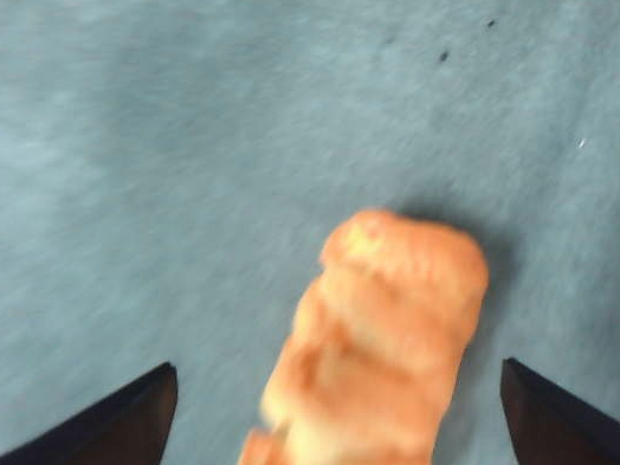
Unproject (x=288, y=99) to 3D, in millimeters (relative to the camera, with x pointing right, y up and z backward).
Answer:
(-9, 56, -230)

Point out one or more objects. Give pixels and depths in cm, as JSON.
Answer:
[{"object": "bread", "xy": [363, 365], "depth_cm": 15.8}]

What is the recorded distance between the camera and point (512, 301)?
0.606 feet

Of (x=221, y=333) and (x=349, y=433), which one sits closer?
(x=349, y=433)

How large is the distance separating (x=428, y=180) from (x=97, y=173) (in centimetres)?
14.8

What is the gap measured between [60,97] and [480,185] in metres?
0.200

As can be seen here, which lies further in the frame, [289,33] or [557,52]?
[289,33]

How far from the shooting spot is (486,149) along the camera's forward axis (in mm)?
200

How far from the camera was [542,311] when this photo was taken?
18.1cm

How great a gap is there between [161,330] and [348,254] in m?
0.092

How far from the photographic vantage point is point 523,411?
10.5 cm

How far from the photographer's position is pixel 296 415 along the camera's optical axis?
159 millimetres

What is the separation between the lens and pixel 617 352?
172 mm

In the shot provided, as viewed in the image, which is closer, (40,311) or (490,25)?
(490,25)

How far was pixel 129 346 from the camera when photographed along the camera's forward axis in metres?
0.222

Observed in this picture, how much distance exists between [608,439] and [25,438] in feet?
0.734

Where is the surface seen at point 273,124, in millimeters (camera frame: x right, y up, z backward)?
(-15, 46, -229)

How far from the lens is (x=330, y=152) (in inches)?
8.60
